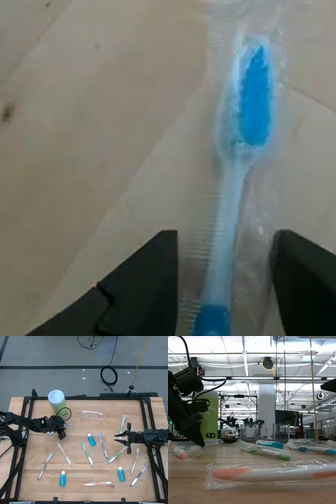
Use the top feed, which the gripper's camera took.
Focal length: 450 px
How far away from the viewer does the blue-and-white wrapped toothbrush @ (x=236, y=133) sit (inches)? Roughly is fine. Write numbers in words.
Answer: Five inches.
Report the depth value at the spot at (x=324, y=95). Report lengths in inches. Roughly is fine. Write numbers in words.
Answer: Five inches.
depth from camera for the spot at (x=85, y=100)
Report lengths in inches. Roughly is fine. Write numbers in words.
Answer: Five inches.
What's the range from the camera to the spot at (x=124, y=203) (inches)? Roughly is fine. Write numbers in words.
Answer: Four inches.
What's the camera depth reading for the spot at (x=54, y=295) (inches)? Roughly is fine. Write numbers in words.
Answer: Four inches.
